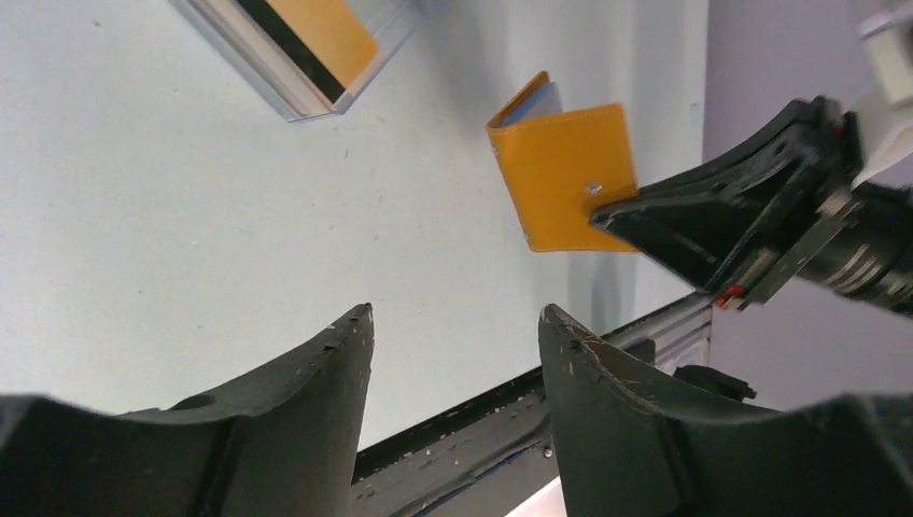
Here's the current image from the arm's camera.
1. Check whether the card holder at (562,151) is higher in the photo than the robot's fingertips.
Yes.
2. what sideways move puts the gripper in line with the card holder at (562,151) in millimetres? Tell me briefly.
It comes to 62 mm to the right.
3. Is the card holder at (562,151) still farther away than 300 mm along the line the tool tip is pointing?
No.
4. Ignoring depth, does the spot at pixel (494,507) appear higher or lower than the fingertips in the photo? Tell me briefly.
The spot at pixel (494,507) is lower in the photo.
